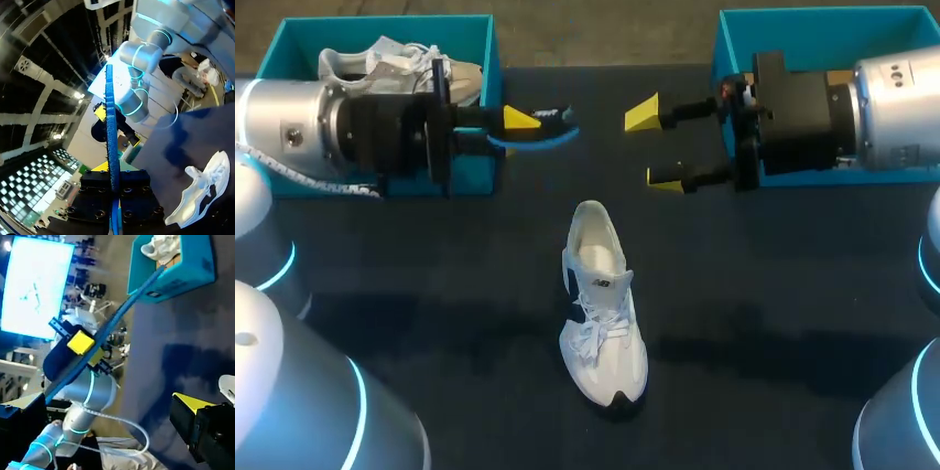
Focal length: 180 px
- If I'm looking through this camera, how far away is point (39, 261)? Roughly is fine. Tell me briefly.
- The image puts point (39, 261) at a depth of 140 centimetres.
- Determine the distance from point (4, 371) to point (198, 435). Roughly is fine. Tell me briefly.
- The 3D distance between point (4, 371) and point (198, 435) comes to 673 centimetres.
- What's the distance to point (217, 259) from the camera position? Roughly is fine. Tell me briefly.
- Point (217, 259) appears at a camera distance of 42 centimetres.
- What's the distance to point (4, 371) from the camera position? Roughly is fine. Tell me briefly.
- The camera sees point (4, 371) at a depth of 535 centimetres.
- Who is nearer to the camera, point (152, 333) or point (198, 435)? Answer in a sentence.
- From the camera's viewpoint, the closer of point (152, 333) and point (198, 435) is point (198, 435).
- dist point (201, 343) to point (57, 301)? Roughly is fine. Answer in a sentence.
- A string stretched from point (201, 343) to point (57, 301) would measure 152 centimetres.
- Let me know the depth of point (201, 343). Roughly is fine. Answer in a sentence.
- From the viewpoint of this photo, point (201, 343) is 49 centimetres away.
